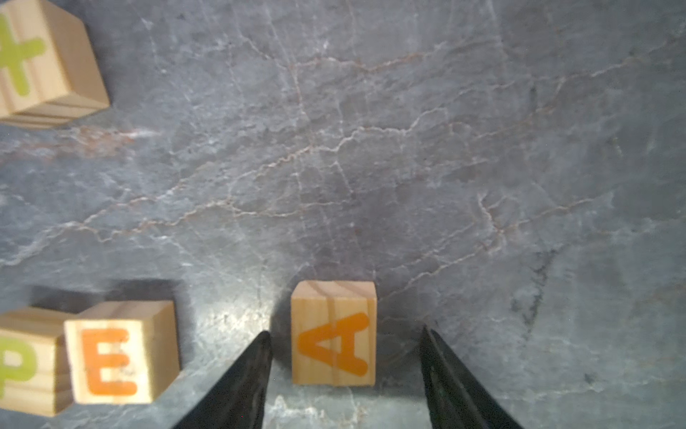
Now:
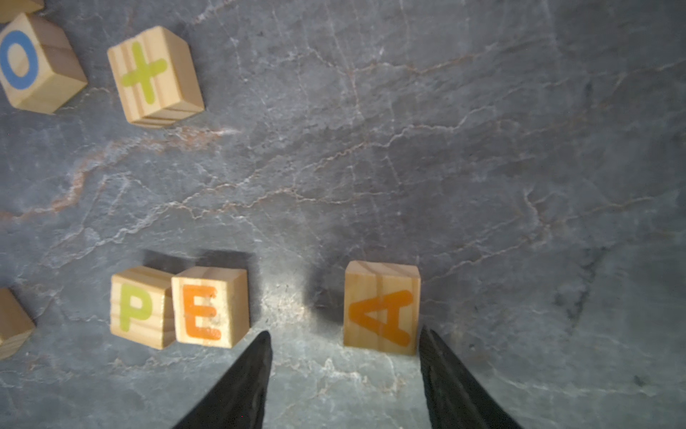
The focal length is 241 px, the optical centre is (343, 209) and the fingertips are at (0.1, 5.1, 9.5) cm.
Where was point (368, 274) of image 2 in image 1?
[318, 298]
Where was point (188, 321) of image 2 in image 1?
[90, 375]
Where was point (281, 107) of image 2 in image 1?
[209, 105]
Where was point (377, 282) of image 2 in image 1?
[328, 306]
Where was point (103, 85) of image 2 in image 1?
out of view
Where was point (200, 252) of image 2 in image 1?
[110, 283]
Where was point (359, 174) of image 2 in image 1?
[306, 182]
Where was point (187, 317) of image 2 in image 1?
[88, 371]
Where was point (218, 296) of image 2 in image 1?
[131, 340]
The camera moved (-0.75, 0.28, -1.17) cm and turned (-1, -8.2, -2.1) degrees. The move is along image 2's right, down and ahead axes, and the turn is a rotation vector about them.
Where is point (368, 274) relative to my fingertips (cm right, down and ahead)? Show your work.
In image 1: (318, 298)
Lens distortion: small
With the camera's turn undone = (318, 298) rotated by (1, 8.2, 2.1) degrees = (349, 292)
Parallax in x = 349 - 368 = -19 px
Pixels from centre = 349 - 343 = 6 px
Depth = (focal length * move right - pixels from centre * move ahead) / parallax = (241 * (-0.75) - 6 * (-1.17)) / (-19) = (-180.75 - (-7.02)) / (-19) = -173.73 / (-19) = 9.1 cm
Right of the camera ~ 1.0 cm
Down from the camera ~ 2.3 cm
From the fingertips = (right, down, depth) - fingertips = (1.0, 2.3, 9.1) - (0.1, 5.1, 9.5) = (0.9, -2.8, -0.4) cm
Between the fingers? no
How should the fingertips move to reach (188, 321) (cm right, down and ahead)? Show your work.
In image 1: (90, 375)
Lens distortion: small
With the camera's turn undone = (90, 375) rotated by (1, 8.2, 2.1) degrees = (151, 342)
Parallax in x = 151 - 188 = -37 px
Pixels from centre = 151 - 343 = -192 px
Depth = (focal length * move right - pixels from centre * move ahead) / parallax = (241 * (-0.75) - (-192) * (-1.17)) / (-37) = (-180.75 - 224.64) / (-37) = -405.39 / (-37) = 11.0 cm
Right of the camera ~ -7.1 cm
Down from the camera ~ 4.8 cm
From the fingertips = (right, down, depth) - fingertips = (-7.1, 4.8, 11.0) - (0.1, 5.1, 9.5) = (-7.2, -0.3, 1.5) cm
Between the fingers? no
